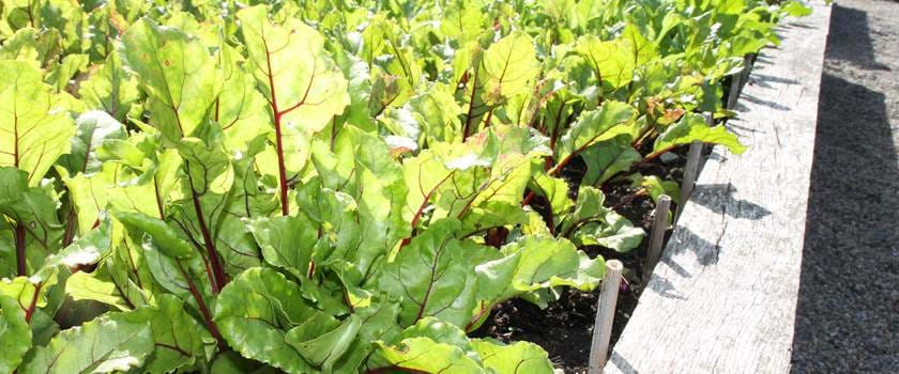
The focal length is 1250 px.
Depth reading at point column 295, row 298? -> 1.30 metres
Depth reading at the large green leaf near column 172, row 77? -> 1.25 metres
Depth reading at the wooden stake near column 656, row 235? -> 1.98 metres
